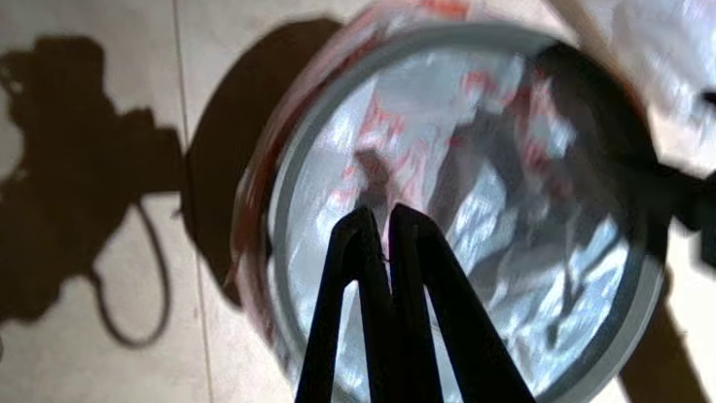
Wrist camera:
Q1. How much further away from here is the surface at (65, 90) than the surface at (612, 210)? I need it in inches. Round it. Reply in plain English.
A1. The gap is 7 inches.

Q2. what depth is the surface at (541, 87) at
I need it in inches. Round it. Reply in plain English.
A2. Approximately 16 inches.

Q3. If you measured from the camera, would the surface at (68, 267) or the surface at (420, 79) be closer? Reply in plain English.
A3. The surface at (420, 79) is the nearer one.

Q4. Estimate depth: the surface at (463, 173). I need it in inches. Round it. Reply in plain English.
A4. Somewhere near 17 inches.

